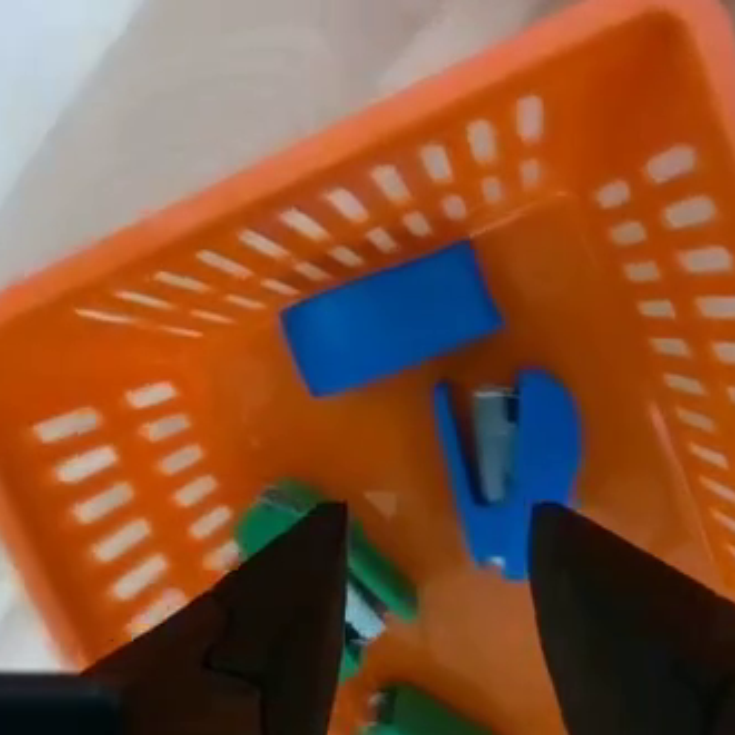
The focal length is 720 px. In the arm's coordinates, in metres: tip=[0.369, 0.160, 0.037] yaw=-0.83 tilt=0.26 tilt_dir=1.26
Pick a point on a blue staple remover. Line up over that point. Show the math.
Blue staple remover: at (508, 453)
Going straight down, the gripper lands at: (443, 489)
Gap right in the picture: about 0.012 m
Gap up in the picture: about 0.007 m
Picture right, in the arm's axes = (cos(yaw), sin(yaw)) = (cos(-0.83), sin(-0.83)) = (0.675, -0.738)
Picture up, in the arm's axes = (-sin(yaw), cos(yaw)) = (0.738, 0.675)
Move = gap right * picture right + gap up * picture up = 0.012 * (0.675, -0.738) + 0.007 * (0.738, 0.675) = (0.013, -0.004) m
Target = tip + move = (0.369, 0.160) + (0.013, -0.004) = (0.382, 0.156) m
Length of the move = sqrt(0.013^2 + (-0.004)^2) = 0.014 m
Lined up already (within 0.02 m)? 0.014 < 0.02, so yes
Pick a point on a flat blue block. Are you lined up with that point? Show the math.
Flat blue block: at (384, 317)
Going straight down, the gripper lands at: (443, 489)
Gap right in the picture: about -0.010 m
Gap up in the picture: about 0.032 m
Picture right, in the arm's axes = (cos(yaw), sin(yaw)) = (cos(-0.83), sin(-0.83)) = (0.675, -0.738)
Picture up, in the arm's axes = (-sin(yaw), cos(yaw)) = (0.738, 0.675)
Move = gap right * picture right + gap up * picture up = -0.010 * (0.675, -0.738) + 0.032 * (0.738, 0.675) = (0.017, 0.029) m
Target = tip + move = (0.369, 0.160) + (0.017, 0.029) = (0.386, 0.189) m
Length of the move = sqrt(0.017^2 + 0.029^2) = 0.034 m
Lined up (within 0.02 m)? 0.034 >= 0.02, so no
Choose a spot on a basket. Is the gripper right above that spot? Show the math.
Basket: at (698, 335)
Going straight down, the gripper lands at: (443, 489)
Gap right in the picture: about 0.040 m
Gap up in the picture: about 0.029 m
Picture right, in the arm's axes = (cos(yaw), sin(yaw)) = (cos(-0.83), sin(-0.83)) = (0.675, -0.738)
Picture up, in the arm's axes = (-sin(yaw), cos(yaw)) = (0.738, 0.675)
Move = gap right * picture right + gap up * picture up = 0.040 * (0.675, -0.738) + 0.029 * (0.738, 0.675) = (0.048, -0.010) m
Target = tip + move = (0.369, 0.160) + (0.048, -0.010) = (0.417, 0.150) m
Length of the move = sqrt(0.048^2 + (-0.010)^2) = 0.049 m
Lined up (within 0.02 m)? 0.049 >= 0.02, so no
